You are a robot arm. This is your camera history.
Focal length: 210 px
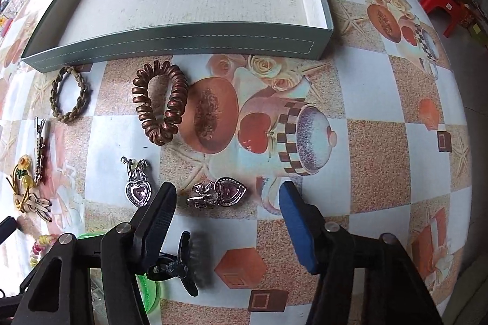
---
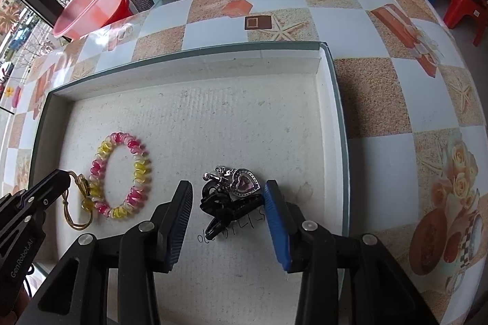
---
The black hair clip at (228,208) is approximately 39 mm in width.
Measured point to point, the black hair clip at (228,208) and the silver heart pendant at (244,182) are 21 mm apart.
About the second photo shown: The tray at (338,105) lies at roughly 105 mm from the camera.
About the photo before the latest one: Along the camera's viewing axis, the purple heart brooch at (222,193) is 121 mm out.
